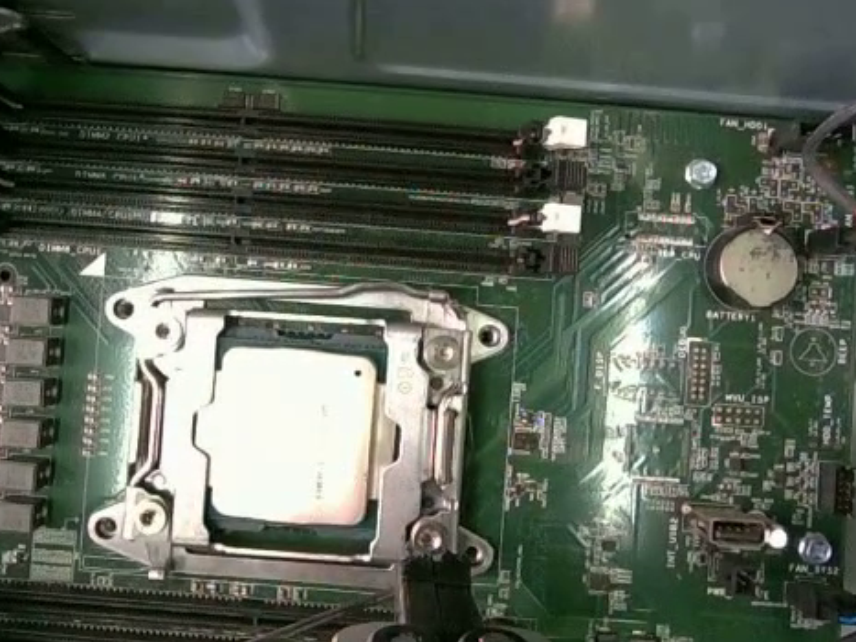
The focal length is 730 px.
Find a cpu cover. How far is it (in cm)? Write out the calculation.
Pixel: (158, 398)
Edges: (290, 585), (308, 285)
Size in the image = √((308 - 290)² + (585 - 285)²) = 301 px
Real size ≈ 7.6 cm
Distance from the camera = focal length × real size / size in the image = 730 × 7.6 / 301 = 18.4 cm
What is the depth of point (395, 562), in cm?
18.0
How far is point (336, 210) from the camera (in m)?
0.187
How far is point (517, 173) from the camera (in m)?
0.184
